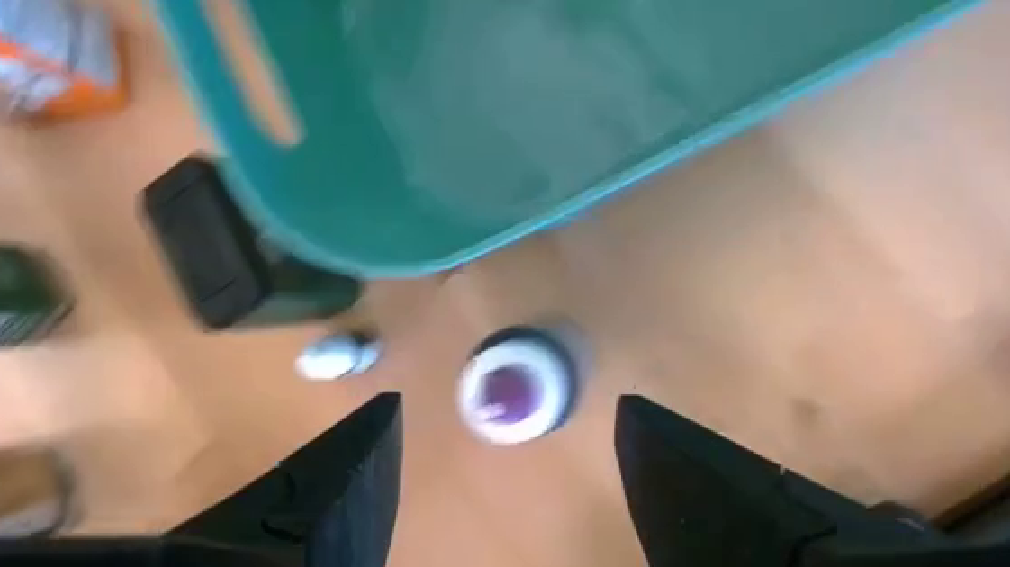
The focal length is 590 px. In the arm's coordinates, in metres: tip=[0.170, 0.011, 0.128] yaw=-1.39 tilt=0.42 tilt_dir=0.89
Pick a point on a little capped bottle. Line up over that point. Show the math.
Little capped bottle: at (515, 386)
Spot straight below the gripper: (548, 385)
Gap right in the picture ≈ -0.008 m
Gap up in the picture ≈ -0.001 m
Picture right, in the arm's axes = (cos(yaw), sin(yaw)) = (cos(-1.39), sin(-1.39)) = (0.180, -0.984)
Picture up, in the arm's axes = (-sin(yaw), cos(yaw)) = (0.984, 0.180)
Move = gap right * picture right + gap up * picture up = -0.008 * (0.180, -0.984) + (-0.001) * (0.984, 0.180) = (-0.002, 0.008) m
Goal = tip + move = (0.170, 0.011) + (-0.002, 0.008) = (0.168, 0.019) m
Length of the move = sqrt((-0.002)^2 + 0.008^2) = 0.008 m
Lined up to begin with (within 0.02 m)? 0.008 < 0.02, so yes
